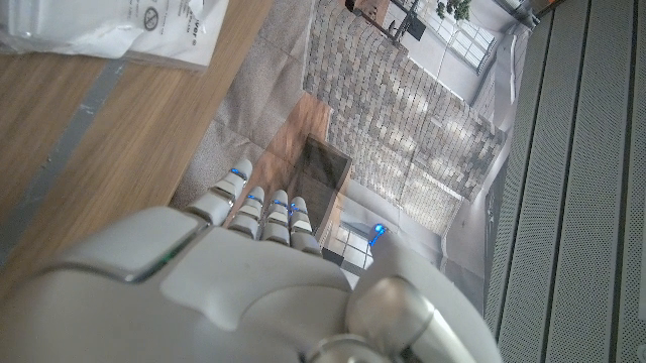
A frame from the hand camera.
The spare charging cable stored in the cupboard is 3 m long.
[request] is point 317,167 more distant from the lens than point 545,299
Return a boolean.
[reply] false
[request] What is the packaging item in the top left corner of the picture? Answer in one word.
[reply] Bag
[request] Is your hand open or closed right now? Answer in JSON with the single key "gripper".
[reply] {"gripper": "open"}
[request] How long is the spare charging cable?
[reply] The spare charging cable is 3 m long.
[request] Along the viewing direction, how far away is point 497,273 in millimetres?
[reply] 1330
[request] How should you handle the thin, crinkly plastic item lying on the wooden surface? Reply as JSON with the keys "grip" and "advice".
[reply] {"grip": "gentle pinch", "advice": "Pinch a loose fold of the plastic and lift slowly so it does not tear or slip."}
